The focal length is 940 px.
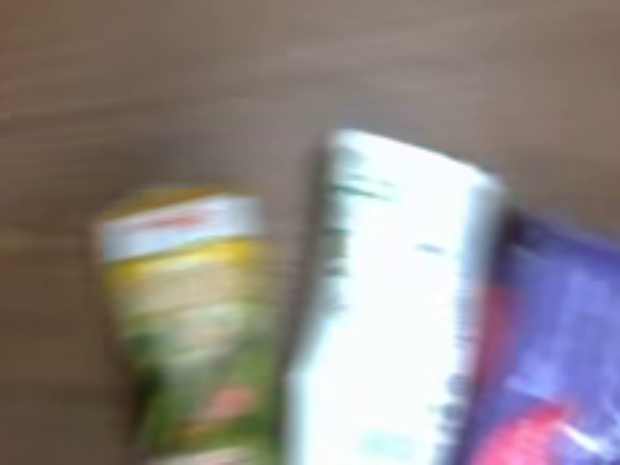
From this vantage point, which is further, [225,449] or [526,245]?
[526,245]

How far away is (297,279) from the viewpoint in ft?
1.36

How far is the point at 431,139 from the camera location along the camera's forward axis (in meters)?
0.42

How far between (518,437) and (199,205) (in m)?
0.15

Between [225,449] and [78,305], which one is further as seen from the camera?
[78,305]

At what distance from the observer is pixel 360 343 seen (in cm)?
38.3

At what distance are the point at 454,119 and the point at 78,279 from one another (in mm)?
177

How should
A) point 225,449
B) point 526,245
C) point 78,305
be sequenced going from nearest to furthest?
point 225,449, point 526,245, point 78,305

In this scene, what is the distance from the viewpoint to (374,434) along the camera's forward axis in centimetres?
38.2

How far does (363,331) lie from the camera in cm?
38.3

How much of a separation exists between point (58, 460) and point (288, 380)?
0.355 feet

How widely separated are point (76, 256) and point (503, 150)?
0.624 ft

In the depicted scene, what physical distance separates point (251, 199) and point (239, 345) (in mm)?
75

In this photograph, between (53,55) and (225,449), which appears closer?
(225,449)

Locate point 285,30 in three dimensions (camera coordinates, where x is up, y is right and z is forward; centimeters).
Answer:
(8.8, -1.2, 41.4)

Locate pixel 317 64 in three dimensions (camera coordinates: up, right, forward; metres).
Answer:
(0.073, 0.001, 0.416)

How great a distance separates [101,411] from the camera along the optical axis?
405mm

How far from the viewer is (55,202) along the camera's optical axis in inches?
15.82

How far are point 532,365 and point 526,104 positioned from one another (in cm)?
11.9

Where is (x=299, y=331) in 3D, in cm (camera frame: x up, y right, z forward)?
(-4.3, -0.6, 41.6)

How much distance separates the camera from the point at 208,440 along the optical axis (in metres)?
0.35

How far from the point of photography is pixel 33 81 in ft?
1.31

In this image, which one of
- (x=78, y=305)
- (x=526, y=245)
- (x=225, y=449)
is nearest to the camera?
(x=225, y=449)
